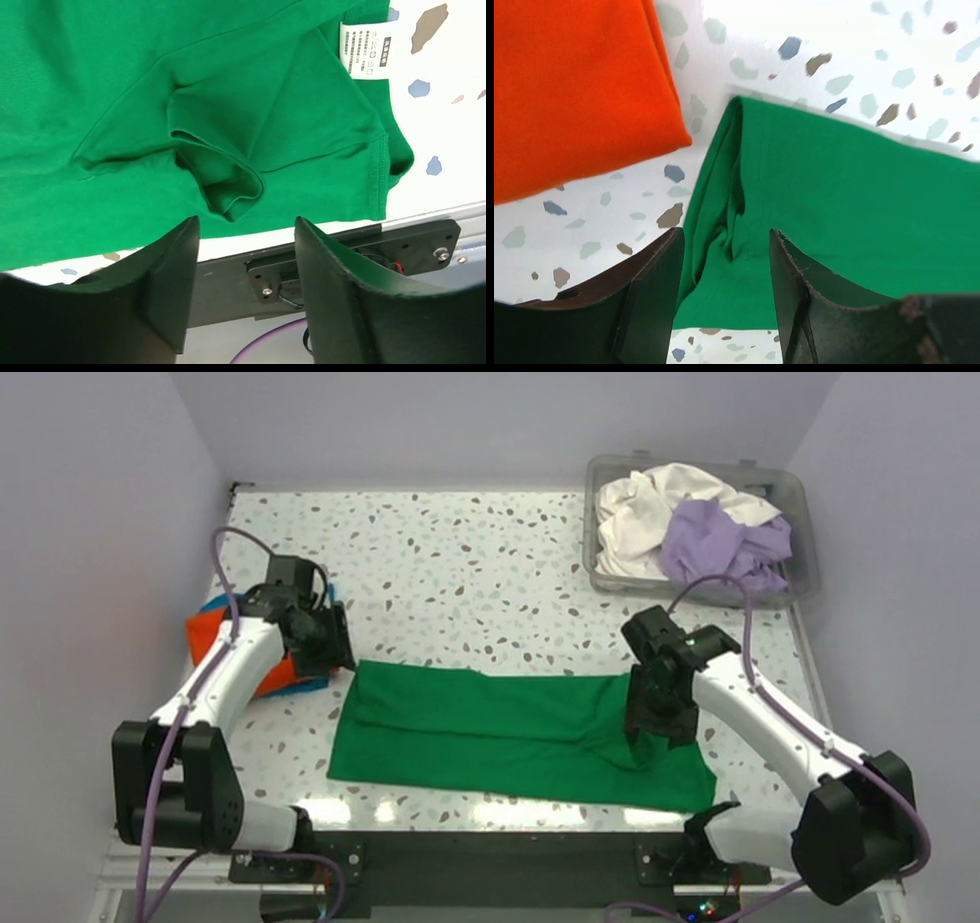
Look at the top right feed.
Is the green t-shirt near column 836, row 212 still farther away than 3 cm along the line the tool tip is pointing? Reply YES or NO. YES.
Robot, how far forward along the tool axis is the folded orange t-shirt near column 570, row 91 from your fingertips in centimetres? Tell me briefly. That'd be 4.1 cm.
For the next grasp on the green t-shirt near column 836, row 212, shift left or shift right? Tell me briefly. For the green t-shirt near column 836, row 212, it's right.
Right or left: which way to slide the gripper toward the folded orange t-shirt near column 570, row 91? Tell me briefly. Left, no doubt.
